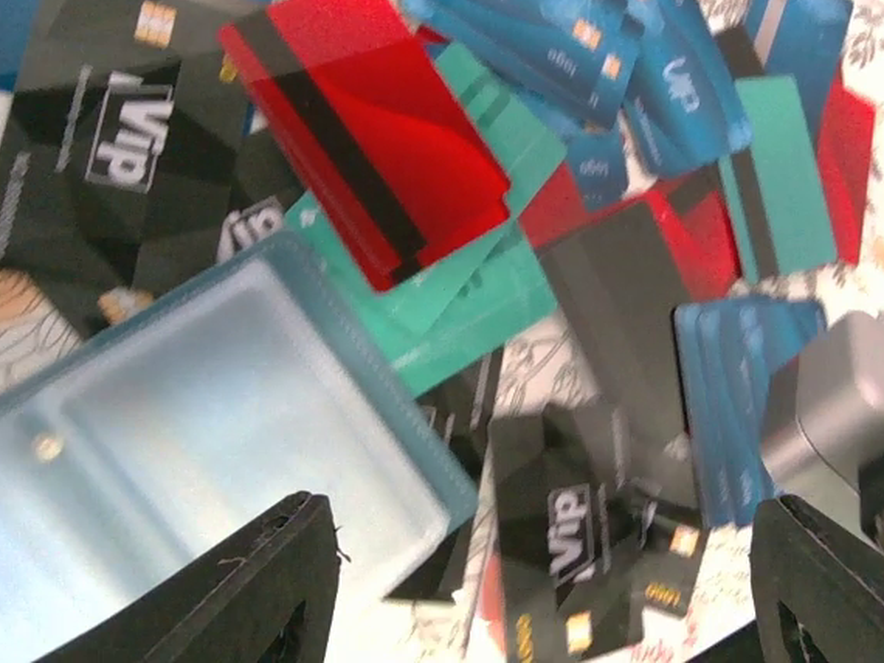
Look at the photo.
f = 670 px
1. Which object is closer to the gripper's fingertips in 3D space, the teal card at pixel (771,170) or the sleeved VIP card at pixel (113,173)?
The sleeved VIP card
2. Quick one: in the image, is the sleeved VIP card at pixel (113,173) right of the black card at pixel (456,406) or left of it?
Left
3. If the robot picked up the sleeved VIP card at pixel (113,173) and carried it over to the black card at pixel (456,406), would it move up or down in the image?
Down
